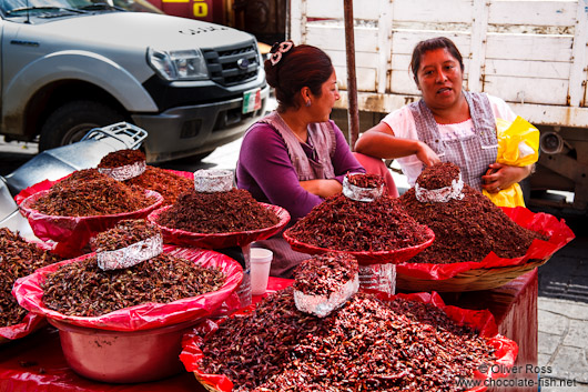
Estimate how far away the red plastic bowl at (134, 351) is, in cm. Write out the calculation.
Endpoints: (49, 320), (201, 319)
Real size: about 35.7 cm
Size in the image = sqrt((201 - 49)^2 + (320 - 319)^2) = 152 px
Focal length: about 610 px
Depth = focal length * real size / size in the image = 610 * 35.7 / 152 = 143.3 cm
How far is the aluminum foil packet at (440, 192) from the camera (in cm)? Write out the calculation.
Endpoints: (415, 196), (463, 186)
Real size: about 16.8 cm
Size in the image = sqrt((463 - 415)^2 + (196 - 186)^2) = 49 px
Depth = focal length * real size / size in the image = 610 * 16.8 / 49 = 209.1 cm
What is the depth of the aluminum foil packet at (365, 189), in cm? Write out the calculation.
Endpoints: (342, 187), (383, 187)
Real size: about 11.9 cm
Size in the image = 383 - 342 = 41 px
Depth = focal length * real size / size in the image = 610 * 11.9 / 41 = 177.0 cm
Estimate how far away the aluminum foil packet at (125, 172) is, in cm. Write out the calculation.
Endpoints: (100, 172), (146, 165)
Real size: about 17.9 cm
Size in the image = sqrt((146 - 100)^2 + (172 - 165)^2) = 47 px
Depth = focal length * real size / size in the image = 610 * 17.9 / 47 = 232.3 cm
